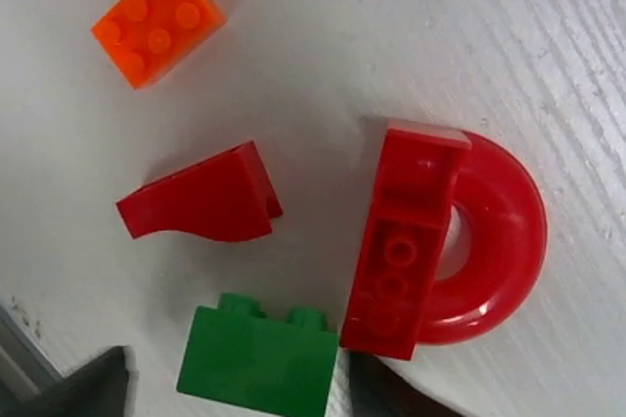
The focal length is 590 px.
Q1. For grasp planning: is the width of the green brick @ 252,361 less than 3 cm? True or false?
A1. True.

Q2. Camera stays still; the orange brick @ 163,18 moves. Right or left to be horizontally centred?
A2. Right.

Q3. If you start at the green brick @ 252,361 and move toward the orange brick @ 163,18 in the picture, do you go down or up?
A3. Up.

